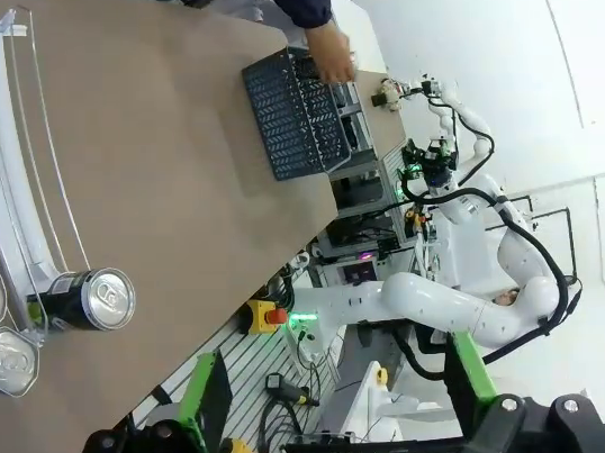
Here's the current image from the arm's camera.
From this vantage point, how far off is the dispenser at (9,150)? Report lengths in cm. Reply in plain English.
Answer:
From the viewpoint of this photo, the dispenser at (9,150) is 37.8 cm away.
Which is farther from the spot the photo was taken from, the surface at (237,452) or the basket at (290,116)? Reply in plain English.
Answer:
Of the surface at (237,452) and the basket at (290,116), the camera is farther from the basket at (290,116).
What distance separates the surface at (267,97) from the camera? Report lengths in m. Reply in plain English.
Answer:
The distance between the lens and the surface at (267,97) is 0.890 m.
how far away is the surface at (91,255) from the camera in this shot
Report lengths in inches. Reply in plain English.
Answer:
Measured from the camera, the surface at (91,255) is 18.6 in away.
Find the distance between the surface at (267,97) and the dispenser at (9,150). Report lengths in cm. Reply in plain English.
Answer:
Straight-line distance, the surface at (267,97) to the dispenser at (9,150): 60.7 cm.
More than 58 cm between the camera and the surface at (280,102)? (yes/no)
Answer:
yes
